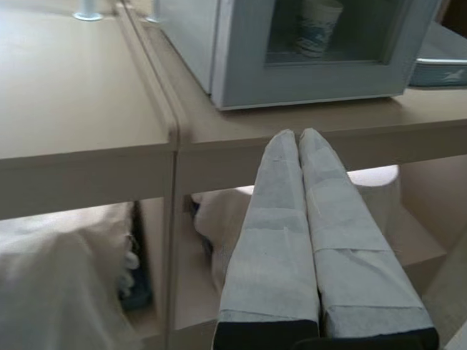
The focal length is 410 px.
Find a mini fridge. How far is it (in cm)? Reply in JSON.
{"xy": [296, 14], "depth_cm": 71.5}
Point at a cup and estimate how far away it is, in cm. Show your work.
Pixel: (321, 8)
Opposite edges: (299, 24), (334, 27)
Size in the image = √((334 − 299)² + (27 − 24)²) = 35 px
Real size ≈ 6.0 cm
Depth = focal length × real size ÷ size in the image = 410 × 6.0 ÷ 35 = 70.3 cm
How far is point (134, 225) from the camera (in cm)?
86.6
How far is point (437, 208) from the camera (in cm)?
122.7
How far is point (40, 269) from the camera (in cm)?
74.2
